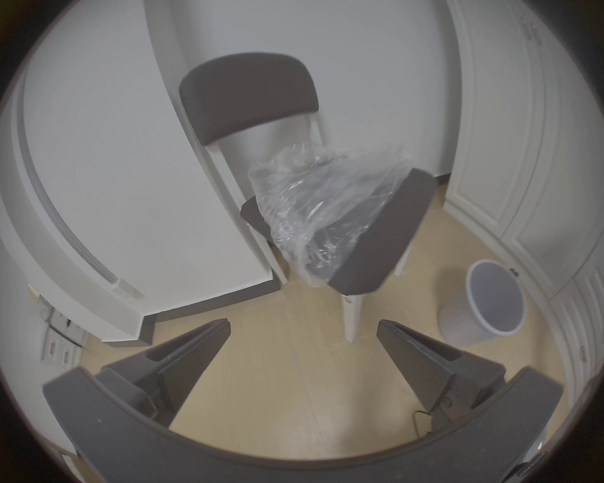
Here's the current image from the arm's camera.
range to the spot at <302, 240>: 0.188 m
range to the spot at <360, 246>: 0.226 m
range to the spot at <354, 236>: 0.219 m
